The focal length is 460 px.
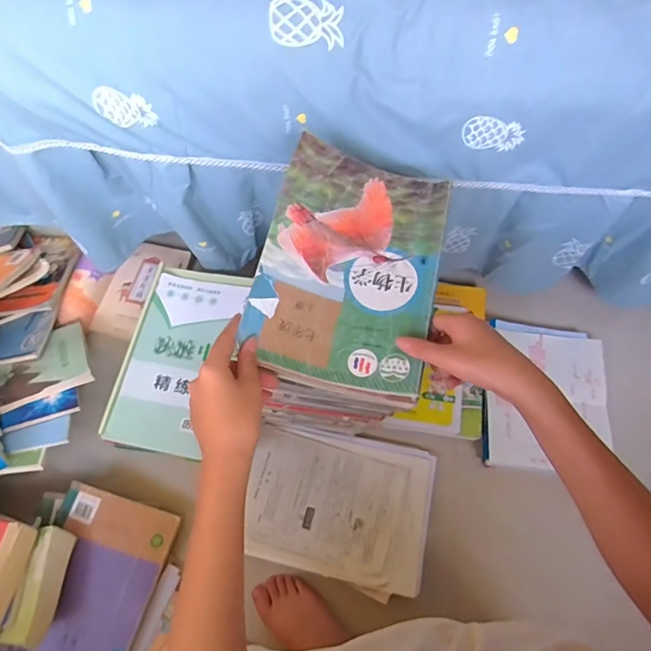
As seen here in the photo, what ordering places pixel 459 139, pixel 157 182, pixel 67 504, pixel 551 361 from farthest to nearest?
pixel 551 361
pixel 67 504
pixel 157 182
pixel 459 139

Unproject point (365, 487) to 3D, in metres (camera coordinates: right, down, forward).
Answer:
(0.066, 0.270, 0.768)

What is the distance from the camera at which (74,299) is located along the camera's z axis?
88.7 centimetres

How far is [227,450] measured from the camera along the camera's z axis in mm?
350

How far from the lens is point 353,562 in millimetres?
716

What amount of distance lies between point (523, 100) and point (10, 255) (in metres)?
0.89

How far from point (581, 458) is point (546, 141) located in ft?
1.20

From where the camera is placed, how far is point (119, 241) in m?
0.81

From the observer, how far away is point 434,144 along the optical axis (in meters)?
0.58

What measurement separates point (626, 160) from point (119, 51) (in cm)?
58.8

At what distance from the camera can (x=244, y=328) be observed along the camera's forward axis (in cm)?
43.6

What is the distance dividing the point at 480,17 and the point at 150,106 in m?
0.37

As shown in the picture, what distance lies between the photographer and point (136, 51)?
49.7cm

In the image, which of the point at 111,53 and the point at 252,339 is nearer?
the point at 252,339

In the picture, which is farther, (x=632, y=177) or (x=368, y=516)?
(x=368, y=516)

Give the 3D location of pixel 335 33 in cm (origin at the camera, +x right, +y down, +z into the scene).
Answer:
(1.0, -30.1, 48.1)

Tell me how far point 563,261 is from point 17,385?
35.67 inches

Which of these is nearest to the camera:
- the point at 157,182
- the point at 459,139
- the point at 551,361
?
the point at 459,139

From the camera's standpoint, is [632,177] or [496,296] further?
[496,296]

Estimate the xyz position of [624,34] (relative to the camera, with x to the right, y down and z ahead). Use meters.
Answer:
(0.299, -0.292, 0.472)

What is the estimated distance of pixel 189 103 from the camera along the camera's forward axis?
53.8 centimetres

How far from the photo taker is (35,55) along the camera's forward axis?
0.51 m

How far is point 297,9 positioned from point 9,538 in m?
0.78
